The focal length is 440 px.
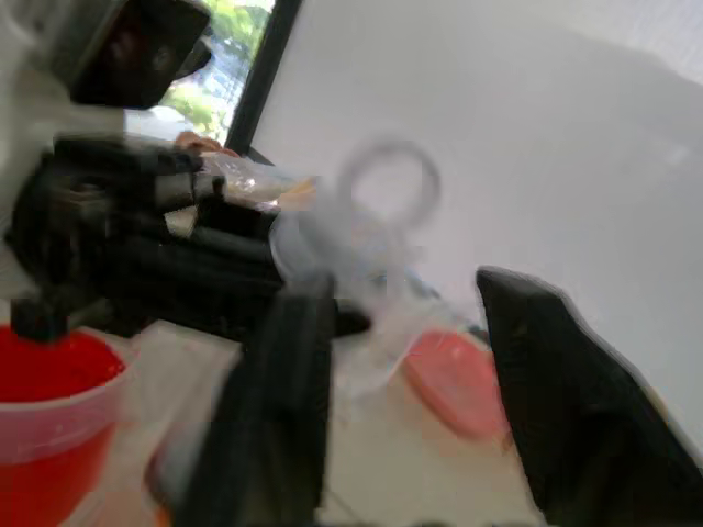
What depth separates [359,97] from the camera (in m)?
0.783

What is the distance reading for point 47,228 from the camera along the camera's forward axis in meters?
0.106

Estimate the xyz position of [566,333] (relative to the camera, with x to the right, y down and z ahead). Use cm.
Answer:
(3.6, 1.1, 7.0)

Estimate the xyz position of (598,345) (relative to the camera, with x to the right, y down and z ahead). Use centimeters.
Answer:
(4.1, 1.3, 6.9)

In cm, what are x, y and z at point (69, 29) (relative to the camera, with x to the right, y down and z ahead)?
(-6.3, -5.4, 9.8)

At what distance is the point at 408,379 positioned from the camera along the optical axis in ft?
1.479

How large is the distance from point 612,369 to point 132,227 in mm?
114

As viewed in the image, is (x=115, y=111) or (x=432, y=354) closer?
(x=115, y=111)

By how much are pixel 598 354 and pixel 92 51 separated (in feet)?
0.404

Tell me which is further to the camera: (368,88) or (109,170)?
(368,88)

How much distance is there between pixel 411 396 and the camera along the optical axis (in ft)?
1.423

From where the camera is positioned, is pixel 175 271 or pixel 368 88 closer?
pixel 175 271

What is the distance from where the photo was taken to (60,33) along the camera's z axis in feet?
0.324

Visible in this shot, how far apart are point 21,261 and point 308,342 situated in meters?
0.089

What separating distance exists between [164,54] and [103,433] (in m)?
0.189

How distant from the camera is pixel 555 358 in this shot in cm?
6.7

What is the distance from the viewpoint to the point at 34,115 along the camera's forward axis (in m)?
0.111

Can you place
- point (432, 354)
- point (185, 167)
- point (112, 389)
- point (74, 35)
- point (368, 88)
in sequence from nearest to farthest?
1. point (74, 35)
2. point (185, 167)
3. point (112, 389)
4. point (432, 354)
5. point (368, 88)

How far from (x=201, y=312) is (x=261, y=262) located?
0.022 metres

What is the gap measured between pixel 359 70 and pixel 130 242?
2.449 ft

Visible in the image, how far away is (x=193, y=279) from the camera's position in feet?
0.377

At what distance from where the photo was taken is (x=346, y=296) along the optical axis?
0.118m

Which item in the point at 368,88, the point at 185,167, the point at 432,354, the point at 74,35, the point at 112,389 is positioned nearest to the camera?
the point at 74,35
